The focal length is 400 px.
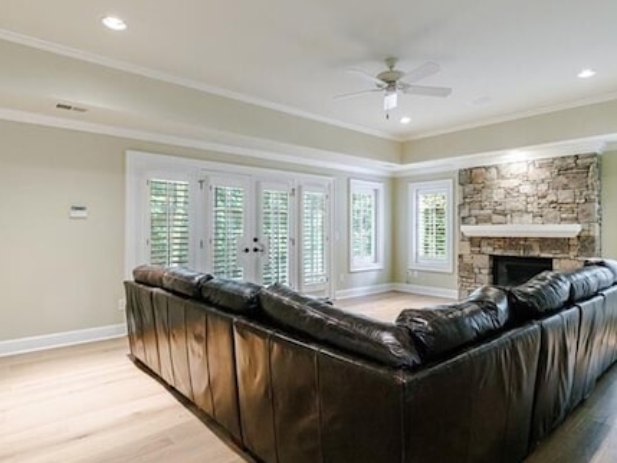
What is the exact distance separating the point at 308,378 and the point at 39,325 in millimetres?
3898

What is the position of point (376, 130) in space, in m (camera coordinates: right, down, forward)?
(1.15, -1.70, 6.65)

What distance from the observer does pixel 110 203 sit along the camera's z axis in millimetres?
4805

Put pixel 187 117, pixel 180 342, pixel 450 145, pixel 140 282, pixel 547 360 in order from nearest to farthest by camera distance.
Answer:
pixel 547 360 → pixel 180 342 → pixel 140 282 → pixel 187 117 → pixel 450 145

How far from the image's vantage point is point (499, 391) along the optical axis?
1752 mm

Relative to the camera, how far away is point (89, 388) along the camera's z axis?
326cm

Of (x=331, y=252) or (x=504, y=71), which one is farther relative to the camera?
(x=331, y=252)

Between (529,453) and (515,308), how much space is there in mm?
837

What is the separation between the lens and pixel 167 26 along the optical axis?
336cm

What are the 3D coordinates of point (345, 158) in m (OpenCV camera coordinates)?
(0.63, -1.19, 6.53)

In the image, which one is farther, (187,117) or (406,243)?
(406,243)

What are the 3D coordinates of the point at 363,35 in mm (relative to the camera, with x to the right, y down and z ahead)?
(473, -1670, 3386)

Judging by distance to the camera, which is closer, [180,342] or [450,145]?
[180,342]

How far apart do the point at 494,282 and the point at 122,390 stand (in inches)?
220

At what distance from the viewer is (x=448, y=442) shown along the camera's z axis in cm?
150

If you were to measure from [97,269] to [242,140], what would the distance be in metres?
2.32

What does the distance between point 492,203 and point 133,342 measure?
5.51 metres

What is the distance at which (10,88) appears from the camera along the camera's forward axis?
3578 millimetres

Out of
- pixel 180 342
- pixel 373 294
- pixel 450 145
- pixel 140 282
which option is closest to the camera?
pixel 180 342

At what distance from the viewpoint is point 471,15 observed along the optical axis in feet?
9.91

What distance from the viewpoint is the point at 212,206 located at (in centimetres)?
561

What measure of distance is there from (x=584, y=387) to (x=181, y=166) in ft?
15.9

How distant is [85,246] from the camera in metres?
4.66
